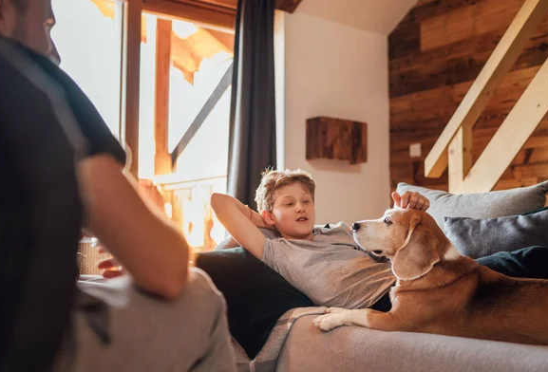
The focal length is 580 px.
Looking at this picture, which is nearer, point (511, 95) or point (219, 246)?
point (219, 246)

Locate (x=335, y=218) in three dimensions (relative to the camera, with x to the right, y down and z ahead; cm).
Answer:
(48, 25, 448)

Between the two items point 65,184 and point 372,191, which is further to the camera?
point 372,191

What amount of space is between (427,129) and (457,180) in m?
1.30

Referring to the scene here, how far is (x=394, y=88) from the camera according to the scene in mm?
4890

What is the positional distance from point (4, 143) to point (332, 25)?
437cm

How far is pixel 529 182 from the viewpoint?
3.91 metres

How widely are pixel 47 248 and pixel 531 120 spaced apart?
295 cm

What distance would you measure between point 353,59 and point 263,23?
948mm

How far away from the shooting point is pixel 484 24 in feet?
14.0

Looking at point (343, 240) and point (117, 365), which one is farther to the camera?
point (343, 240)

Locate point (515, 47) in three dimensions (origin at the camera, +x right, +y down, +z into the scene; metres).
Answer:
(1.34, -0.77, 3.23)

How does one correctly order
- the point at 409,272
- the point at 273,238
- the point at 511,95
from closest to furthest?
the point at 409,272, the point at 273,238, the point at 511,95

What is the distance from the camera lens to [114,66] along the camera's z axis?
13.0 feet

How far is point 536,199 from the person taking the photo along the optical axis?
2.26 meters

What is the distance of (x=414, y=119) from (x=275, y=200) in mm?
2777

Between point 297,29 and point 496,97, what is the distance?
153 centimetres

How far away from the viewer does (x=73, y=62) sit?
4.47 meters

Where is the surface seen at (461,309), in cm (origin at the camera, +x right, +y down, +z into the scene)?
(51, 34, 159)

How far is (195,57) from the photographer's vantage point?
5.36 meters

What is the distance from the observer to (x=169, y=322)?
2.39 feet

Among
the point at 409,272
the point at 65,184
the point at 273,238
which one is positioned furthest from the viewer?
the point at 273,238

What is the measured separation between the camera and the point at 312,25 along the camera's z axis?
14.7ft
